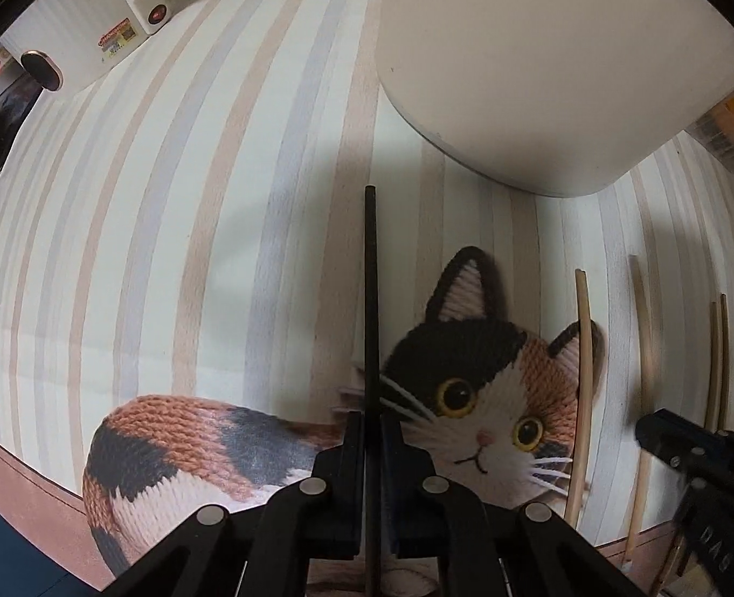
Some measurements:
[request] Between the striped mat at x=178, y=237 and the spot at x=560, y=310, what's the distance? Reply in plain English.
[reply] They're about 6.6 inches apart.
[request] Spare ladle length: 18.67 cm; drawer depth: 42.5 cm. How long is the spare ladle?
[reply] The spare ladle is 18.67 cm long.
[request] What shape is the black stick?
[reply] Long, thin and straight
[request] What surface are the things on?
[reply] A striped mat with a cat picture
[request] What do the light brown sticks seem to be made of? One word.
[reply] Wood
